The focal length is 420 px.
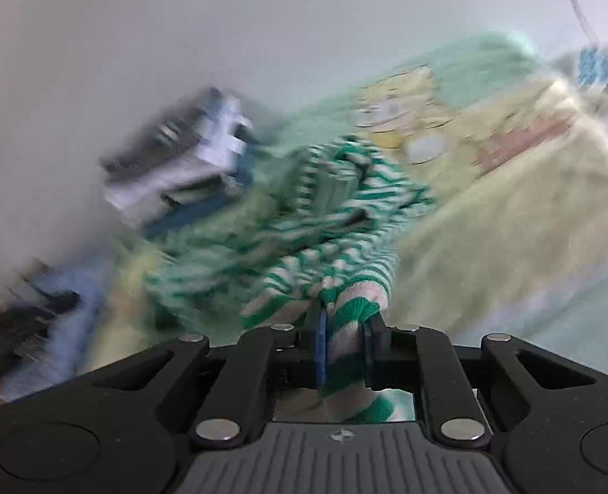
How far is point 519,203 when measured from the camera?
0.364 meters

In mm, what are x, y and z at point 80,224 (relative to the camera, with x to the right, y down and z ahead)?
(-601, -49, 1010)

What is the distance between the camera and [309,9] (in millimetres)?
612

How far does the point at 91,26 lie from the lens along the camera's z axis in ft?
2.098

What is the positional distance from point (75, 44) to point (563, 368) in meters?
0.887

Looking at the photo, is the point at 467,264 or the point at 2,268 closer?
the point at 467,264

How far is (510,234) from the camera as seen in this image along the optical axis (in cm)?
35.0

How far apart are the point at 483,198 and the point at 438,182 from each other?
0.217 ft

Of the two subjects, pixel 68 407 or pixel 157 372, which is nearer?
pixel 68 407

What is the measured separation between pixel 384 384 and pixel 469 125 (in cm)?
45.9

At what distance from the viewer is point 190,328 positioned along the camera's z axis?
499mm

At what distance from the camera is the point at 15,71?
0.704 metres

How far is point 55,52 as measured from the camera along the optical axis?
2.215 feet

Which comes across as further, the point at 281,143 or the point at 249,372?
the point at 281,143

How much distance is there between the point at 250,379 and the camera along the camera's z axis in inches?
3.03

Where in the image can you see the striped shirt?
(338,234)

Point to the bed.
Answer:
(541, 223)

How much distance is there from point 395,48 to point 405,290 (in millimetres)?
466

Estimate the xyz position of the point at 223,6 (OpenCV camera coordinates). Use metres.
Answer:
(-0.146, -0.402, 0.616)
